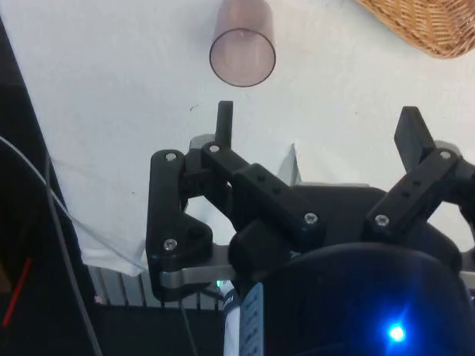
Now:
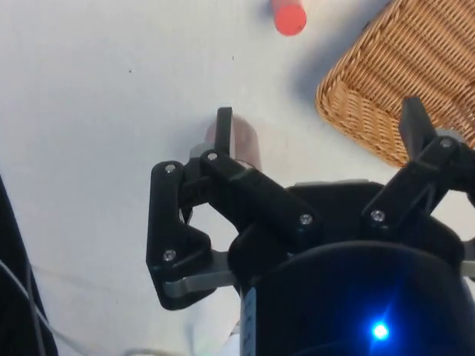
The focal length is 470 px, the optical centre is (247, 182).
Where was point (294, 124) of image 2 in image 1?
[312, 2]
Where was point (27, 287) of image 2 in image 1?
[45, 176]
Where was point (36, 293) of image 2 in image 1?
[55, 180]
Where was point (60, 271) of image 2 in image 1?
[77, 159]
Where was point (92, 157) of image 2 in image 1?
[104, 35]
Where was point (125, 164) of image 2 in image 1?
[137, 44]
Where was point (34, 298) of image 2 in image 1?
[53, 186]
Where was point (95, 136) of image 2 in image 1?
[105, 11]
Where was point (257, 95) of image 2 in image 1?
out of view
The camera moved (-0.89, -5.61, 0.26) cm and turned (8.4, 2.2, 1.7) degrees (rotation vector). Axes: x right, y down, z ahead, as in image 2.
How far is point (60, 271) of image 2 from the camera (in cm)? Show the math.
Match in image 1: (77, 159)
Lens distortion: small
With the camera's turn undone = (77, 159) rotated by (-8.4, -2.2, -1.7) degrees = (56, 234)
Shift in y = 234 - 271 = -37 px
Pixels from centre = 234 - 182 = 52 px
Depth = (focal length · move down - pixels from centre · move ahead) / shift = (470 · (-5.61) - 52 · 0.26) / (-37) = (-2636.7 - 13.52) / (-37) = -2650.22 / (-37) = 71.6 cm
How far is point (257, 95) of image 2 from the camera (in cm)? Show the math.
Match in image 1: out of view, so can't triangulate
Estimated depth ≈ 54.2 cm
